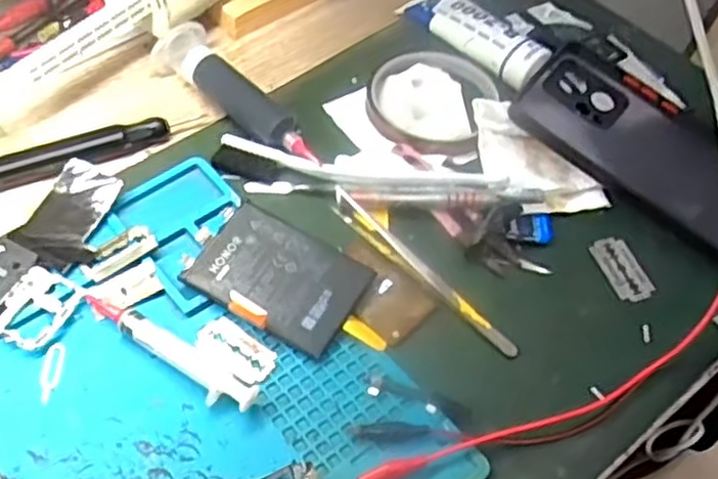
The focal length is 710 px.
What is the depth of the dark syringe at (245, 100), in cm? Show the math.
Edges: (160, 39), (319, 162)
Real size across the line of sight ≈ 12.6 cm
Size in pixels = √((319 − 160)² + (162 − 39)²) = 201 px
Distance = focal length × real size ÷ size in pixels = 710 × 12.6 ÷ 201 = 44.5 cm
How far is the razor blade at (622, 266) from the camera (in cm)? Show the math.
Edges: (601, 238), (642, 301)
Real size across the line of sight ≈ 4.3 cm
Size in pixels = √((642 − 601)² + (301 − 238)²) = 75 px
Distance = focal length × real size ÷ size in pixels = 710 × 4.3 ÷ 75 = 40.7 cm
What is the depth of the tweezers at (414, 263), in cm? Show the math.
Edges: (335, 197), (515, 357)
Real size across the line of sight ≈ 13.4 cm
Size in pixels = √((515 − 335)² + (357 − 197)²) = 241 px
Distance = focal length × real size ÷ size in pixels = 710 × 13.4 ÷ 241 = 39.5 cm
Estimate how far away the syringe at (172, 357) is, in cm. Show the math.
Edges: (84, 295), (252, 404)
Real size across the line of sight ≈ 10.2 cm
Size in pixels = √((252 − 84)² + (404 − 295)²) = 200 px
Distance = focal length × real size ÷ size in pixels = 710 × 10.2 ÷ 200 = 36.2 cm
